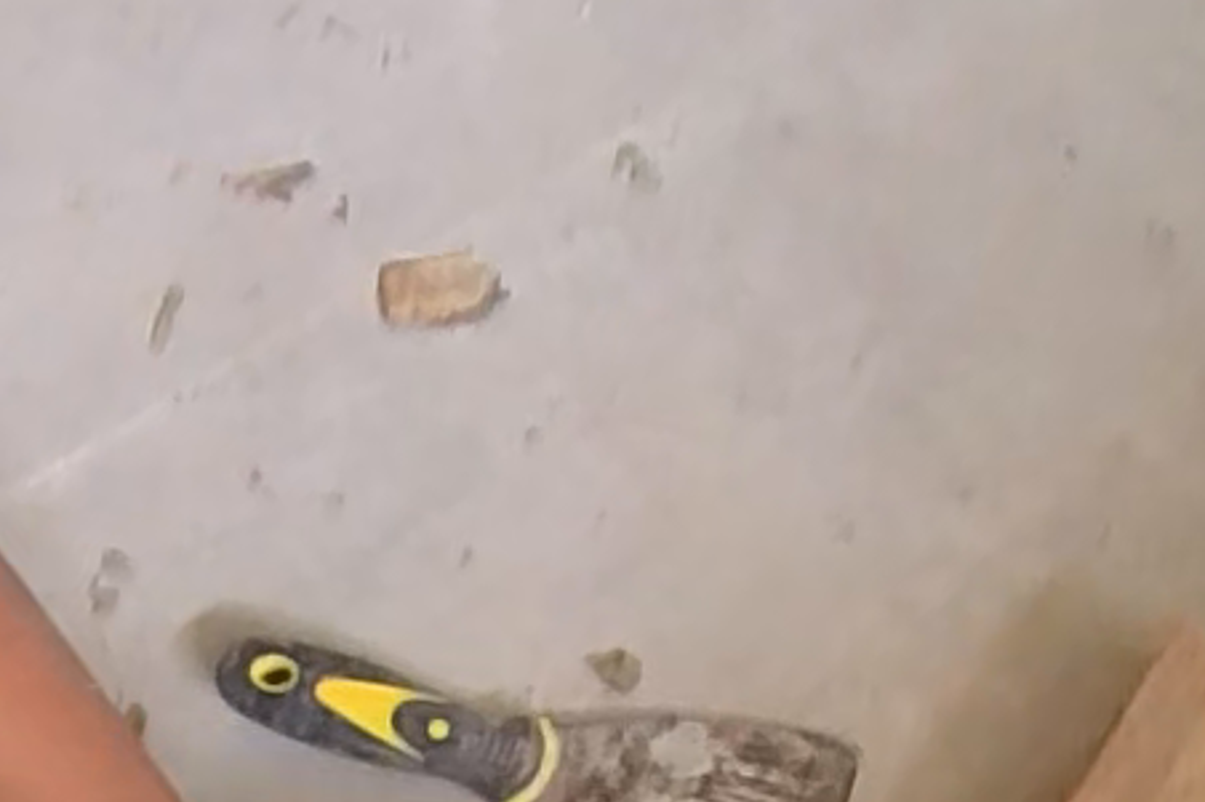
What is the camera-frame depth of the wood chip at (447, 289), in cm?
57.2
